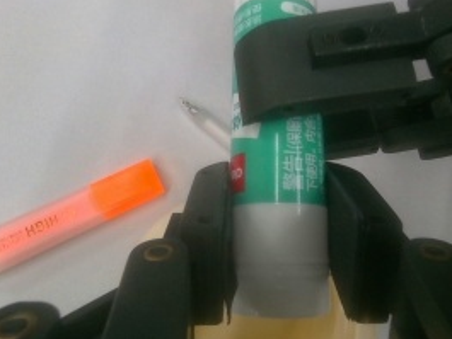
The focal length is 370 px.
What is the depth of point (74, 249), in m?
0.225
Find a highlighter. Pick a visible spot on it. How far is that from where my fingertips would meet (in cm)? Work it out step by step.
Where the fingertips would meet: pixel (272, 195), depth ≈ 11.4 cm
Highlighter: pixel (62, 217), depth ≈ 21.6 cm
Ahead = object depth − fingertip depth = 21.6 − 11.4 = 10.2 cm
Right of the fingertips ≈ -11.4 cm
Down from the fingertips ≈ 2.0 cm
Distance = √(ahead² + right² + down²) = √(10.2² + (-11.4)² + 2.0²) = 15.4 cm
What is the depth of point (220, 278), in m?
0.073
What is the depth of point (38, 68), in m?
0.247
